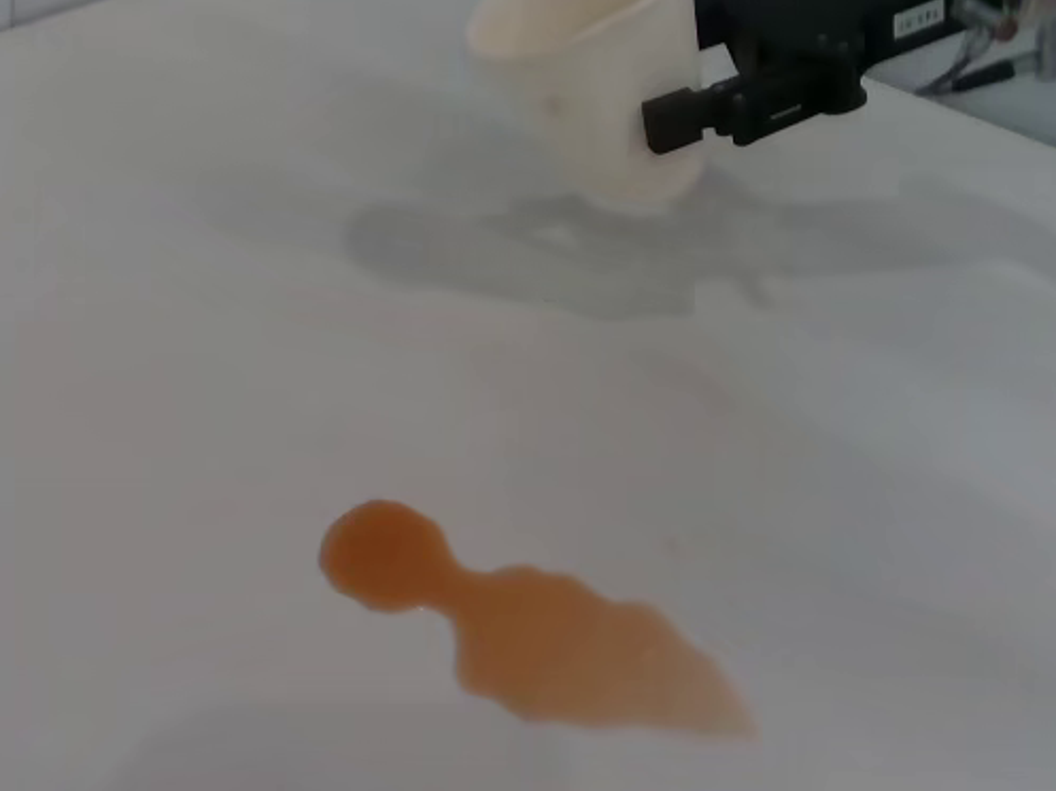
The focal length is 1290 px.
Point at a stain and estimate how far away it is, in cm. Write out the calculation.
Location: (561, 653)
Edge pixels: (320, 554), (755, 732)
Size in the image = sqrt((755 - 320)^2 + (732 - 554)^2) = 470 px
Physical size ≈ 12.8 cm
Distance = focal length * physical size / size in the image = 1290 * 12.8 / 470 = 35.1 cm
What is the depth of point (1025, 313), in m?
0.614
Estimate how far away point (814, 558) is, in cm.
41.8
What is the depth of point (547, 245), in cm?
54.8
